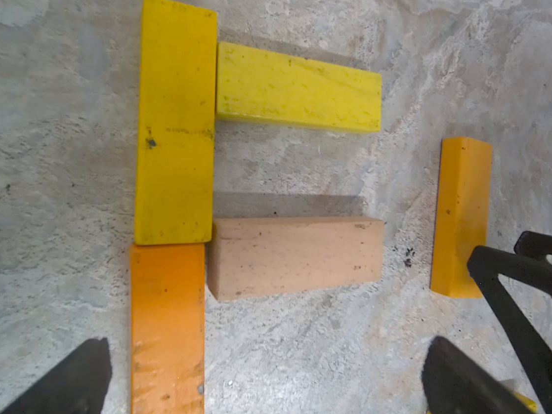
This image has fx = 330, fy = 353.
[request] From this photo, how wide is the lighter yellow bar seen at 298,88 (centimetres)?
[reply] 2.9 cm
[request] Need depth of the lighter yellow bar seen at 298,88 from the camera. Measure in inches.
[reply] 5.9 in
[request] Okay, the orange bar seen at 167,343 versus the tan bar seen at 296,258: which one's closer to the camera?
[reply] the orange bar
